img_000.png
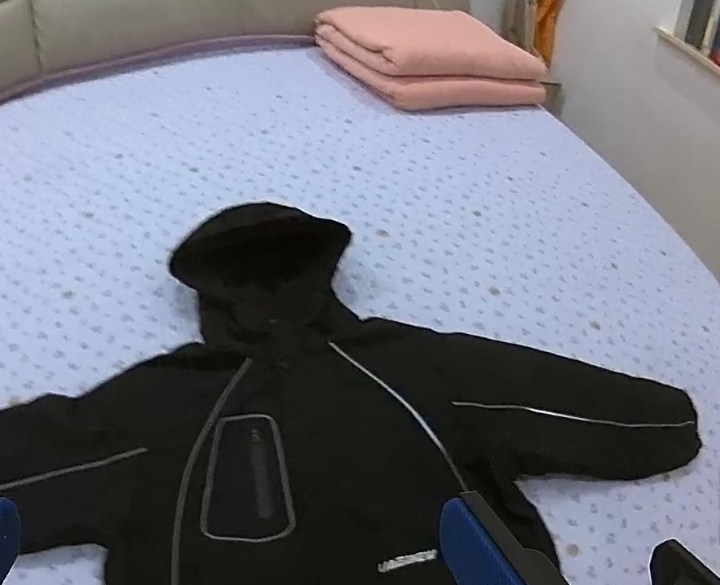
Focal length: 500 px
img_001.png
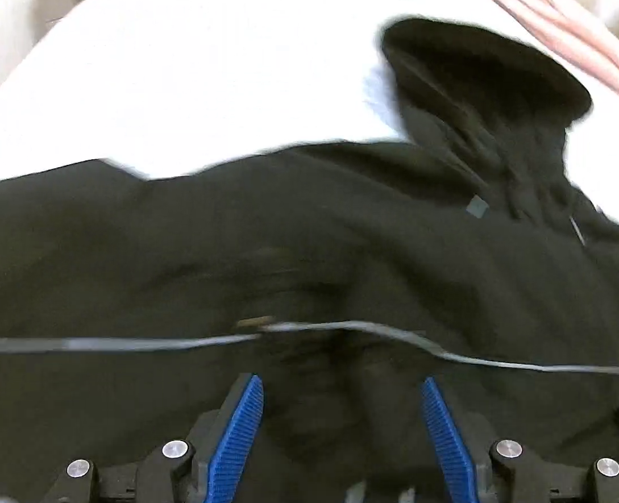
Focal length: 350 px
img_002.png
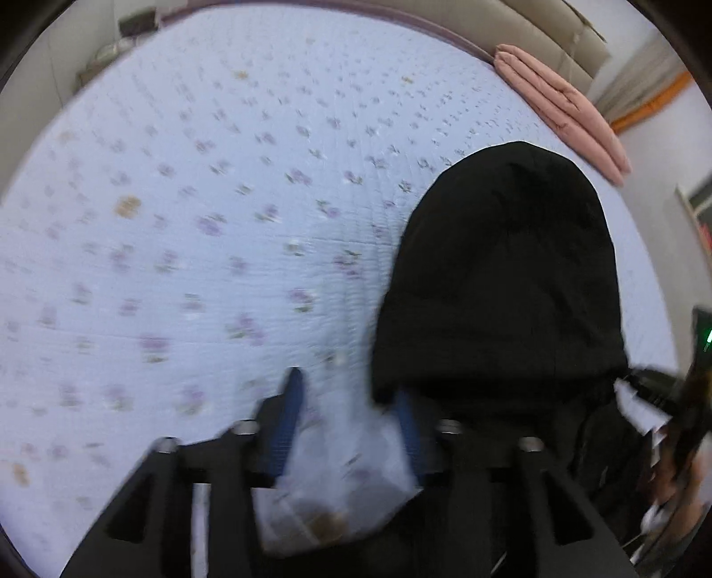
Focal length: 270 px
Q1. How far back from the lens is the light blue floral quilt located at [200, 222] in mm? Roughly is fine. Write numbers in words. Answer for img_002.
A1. One hundred forty-three millimetres.

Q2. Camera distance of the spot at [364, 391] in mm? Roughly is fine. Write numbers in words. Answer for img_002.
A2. One hundred thirty-four millimetres.

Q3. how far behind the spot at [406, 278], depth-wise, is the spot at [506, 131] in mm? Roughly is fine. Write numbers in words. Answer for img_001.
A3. One hundred five millimetres.

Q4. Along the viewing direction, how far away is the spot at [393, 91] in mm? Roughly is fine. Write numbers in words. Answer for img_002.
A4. Two hundred seventy-nine millimetres.

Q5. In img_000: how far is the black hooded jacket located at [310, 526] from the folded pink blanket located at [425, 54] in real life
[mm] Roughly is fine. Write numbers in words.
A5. One thousand two hundred twenty-six millimetres.

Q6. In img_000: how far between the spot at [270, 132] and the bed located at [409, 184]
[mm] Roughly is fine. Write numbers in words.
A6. Three hundred sixty-eight millimetres.

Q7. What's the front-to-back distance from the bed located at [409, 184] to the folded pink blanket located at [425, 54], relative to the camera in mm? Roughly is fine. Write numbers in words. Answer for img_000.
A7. Two hundred twelve millimetres.

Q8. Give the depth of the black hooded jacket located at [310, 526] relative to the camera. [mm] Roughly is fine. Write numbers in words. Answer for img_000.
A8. Five hundred thirty-five millimetres.

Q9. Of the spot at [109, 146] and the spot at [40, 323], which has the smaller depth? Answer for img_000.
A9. The spot at [40, 323].

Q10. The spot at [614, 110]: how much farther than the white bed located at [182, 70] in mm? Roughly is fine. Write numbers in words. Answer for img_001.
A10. Three hundred thirty-one millimetres.

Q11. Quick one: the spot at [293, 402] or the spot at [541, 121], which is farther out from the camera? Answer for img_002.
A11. The spot at [541, 121].

